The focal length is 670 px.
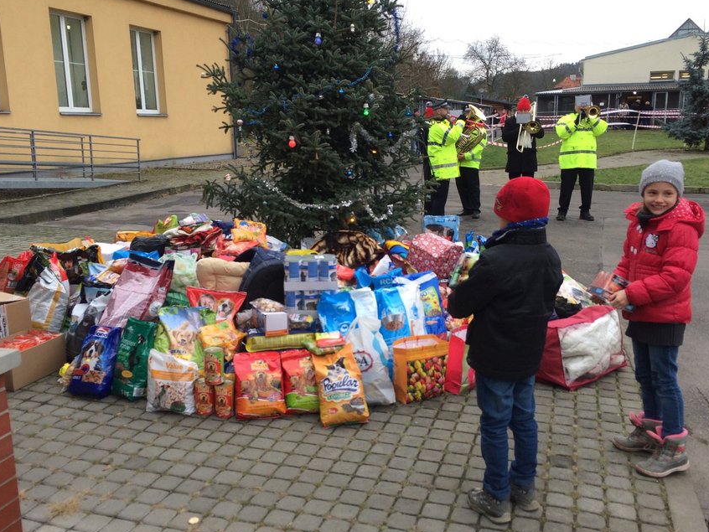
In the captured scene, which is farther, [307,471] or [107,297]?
[107,297]

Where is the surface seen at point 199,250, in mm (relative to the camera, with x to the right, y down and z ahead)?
(-1398, -136, 6095)

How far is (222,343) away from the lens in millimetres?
4468

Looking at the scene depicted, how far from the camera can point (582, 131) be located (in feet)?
38.7

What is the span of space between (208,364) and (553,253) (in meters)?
2.26

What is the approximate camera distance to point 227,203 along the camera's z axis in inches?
266

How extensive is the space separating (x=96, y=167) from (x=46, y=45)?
10.3 feet

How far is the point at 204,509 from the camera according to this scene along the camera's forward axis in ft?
10.9

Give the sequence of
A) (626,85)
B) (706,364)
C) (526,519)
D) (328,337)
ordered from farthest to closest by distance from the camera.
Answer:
1. (626,85)
2. (706,364)
3. (328,337)
4. (526,519)

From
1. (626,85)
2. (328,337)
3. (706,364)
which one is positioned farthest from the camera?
(626,85)

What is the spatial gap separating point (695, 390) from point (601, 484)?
175 cm

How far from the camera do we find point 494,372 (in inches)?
125

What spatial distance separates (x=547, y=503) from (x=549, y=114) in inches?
2329

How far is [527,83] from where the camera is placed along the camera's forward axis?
61.8m

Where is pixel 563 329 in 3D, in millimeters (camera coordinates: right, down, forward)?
(1493, 455, 4793)

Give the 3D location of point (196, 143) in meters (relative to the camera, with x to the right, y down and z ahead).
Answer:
(-5.36, -4.15, 22.92)

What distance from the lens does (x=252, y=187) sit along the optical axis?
6.56 metres

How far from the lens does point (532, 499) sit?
334 cm

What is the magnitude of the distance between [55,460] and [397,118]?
4199mm

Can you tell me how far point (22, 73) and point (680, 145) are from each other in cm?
2577

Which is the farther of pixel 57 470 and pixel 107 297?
pixel 107 297

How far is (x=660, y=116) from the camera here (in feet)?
156

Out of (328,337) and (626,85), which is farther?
(626,85)
